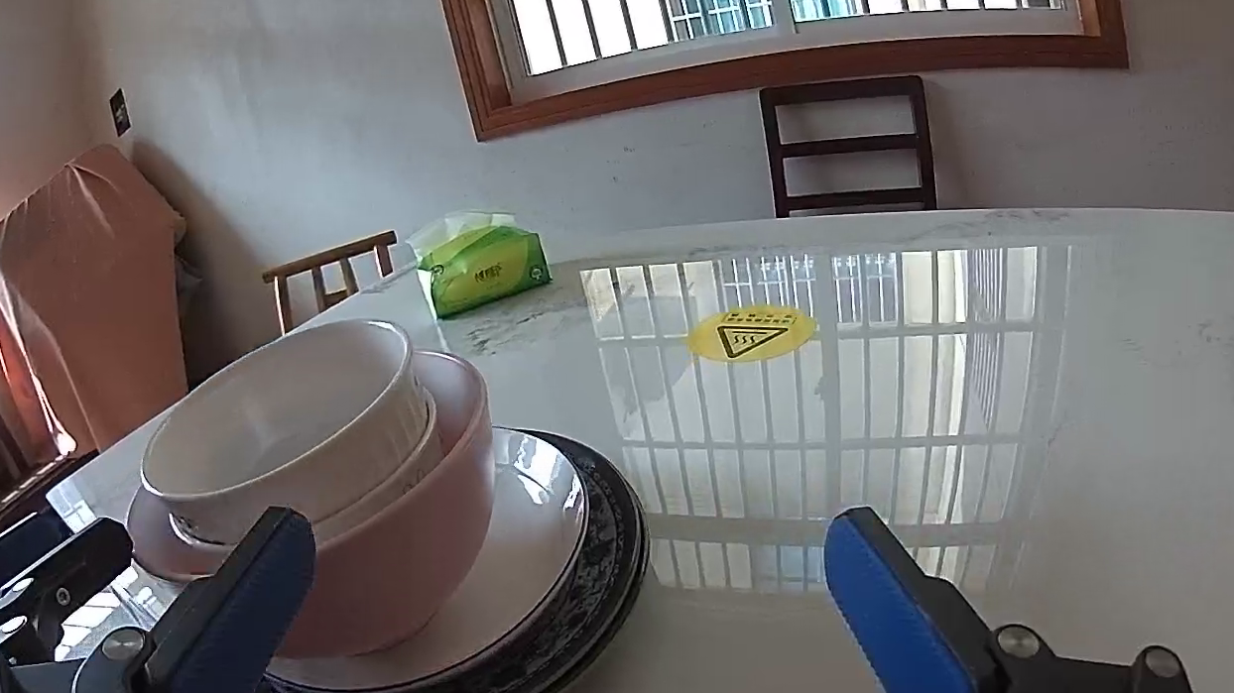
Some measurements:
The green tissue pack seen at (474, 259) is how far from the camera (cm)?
Close to 64.1 centimeters.

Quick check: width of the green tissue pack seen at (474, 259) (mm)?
The green tissue pack seen at (474, 259): about 133 millimeters.

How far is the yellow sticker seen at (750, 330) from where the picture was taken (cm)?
About 44.5 centimeters.

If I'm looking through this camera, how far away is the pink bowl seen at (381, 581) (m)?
The depth is 0.159 meters.

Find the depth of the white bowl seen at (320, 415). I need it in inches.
Looks like 8.9 inches.

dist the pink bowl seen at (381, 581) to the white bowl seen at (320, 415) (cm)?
It's about 9.0 centimeters.

